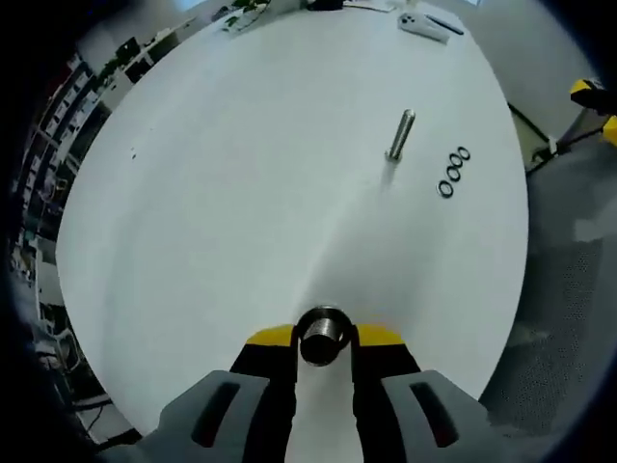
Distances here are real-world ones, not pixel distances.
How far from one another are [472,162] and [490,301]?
154mm

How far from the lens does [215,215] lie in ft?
0.599

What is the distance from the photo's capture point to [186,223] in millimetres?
183

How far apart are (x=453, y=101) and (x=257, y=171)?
0.288 m

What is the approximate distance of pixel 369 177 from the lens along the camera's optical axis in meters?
0.180

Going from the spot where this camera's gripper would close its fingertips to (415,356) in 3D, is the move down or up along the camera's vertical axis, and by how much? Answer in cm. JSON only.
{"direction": "down", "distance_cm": 5.4}

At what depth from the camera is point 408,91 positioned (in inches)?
8.23

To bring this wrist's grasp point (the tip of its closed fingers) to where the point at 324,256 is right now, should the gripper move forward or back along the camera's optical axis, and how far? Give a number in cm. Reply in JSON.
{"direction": "forward", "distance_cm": 4.3}

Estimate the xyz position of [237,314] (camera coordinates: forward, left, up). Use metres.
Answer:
(0.160, 0.074, -0.069)

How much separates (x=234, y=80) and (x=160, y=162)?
17.6cm

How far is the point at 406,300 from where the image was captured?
15.4cm

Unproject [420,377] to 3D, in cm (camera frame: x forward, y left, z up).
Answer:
(5.3, -3.5, -5.0)

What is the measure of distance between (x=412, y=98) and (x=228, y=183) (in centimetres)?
24.8

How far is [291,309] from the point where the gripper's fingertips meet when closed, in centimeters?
4.2

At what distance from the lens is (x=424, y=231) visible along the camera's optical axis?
0.544 ft

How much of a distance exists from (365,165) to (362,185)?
23mm

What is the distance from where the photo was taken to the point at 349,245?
6.60 inches

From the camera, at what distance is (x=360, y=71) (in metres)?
0.223

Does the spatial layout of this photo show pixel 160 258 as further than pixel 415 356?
Yes

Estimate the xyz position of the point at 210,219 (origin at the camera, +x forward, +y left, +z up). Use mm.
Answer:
(182, 111, 17)

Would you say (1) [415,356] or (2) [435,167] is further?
(2) [435,167]

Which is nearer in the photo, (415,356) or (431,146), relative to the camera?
(415,356)

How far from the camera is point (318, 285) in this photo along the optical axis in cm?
16.2

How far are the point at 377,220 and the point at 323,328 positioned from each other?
10.8 cm

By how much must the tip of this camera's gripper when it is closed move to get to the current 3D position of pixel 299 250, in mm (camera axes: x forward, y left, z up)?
(45, 16, 39)
